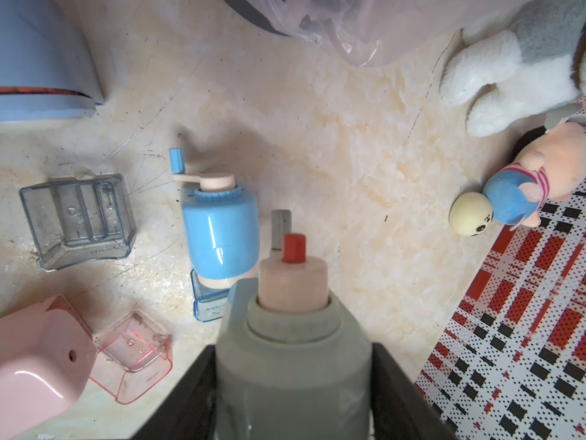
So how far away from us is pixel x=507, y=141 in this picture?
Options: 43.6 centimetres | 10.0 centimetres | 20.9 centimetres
43.6 centimetres
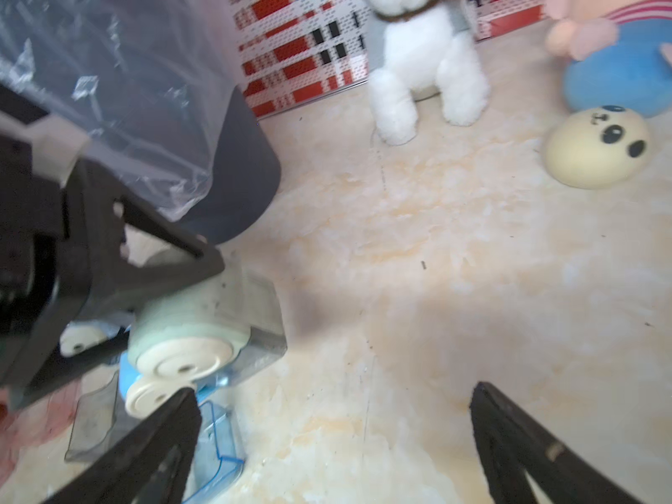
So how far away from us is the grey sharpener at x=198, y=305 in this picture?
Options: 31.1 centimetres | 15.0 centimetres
15.0 centimetres
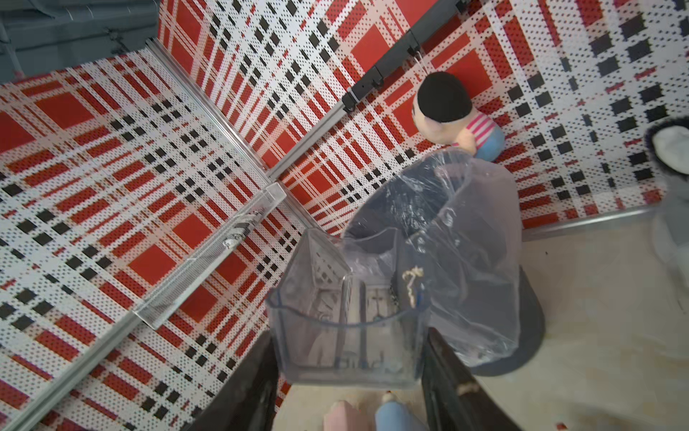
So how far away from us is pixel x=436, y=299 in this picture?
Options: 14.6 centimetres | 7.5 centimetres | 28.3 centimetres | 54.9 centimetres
28.3 centimetres
